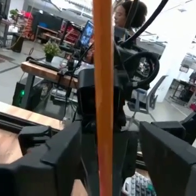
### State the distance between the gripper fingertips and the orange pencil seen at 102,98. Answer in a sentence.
The distance separating the orange pencil seen at 102,98 from the fingertips is 27 millimeters.

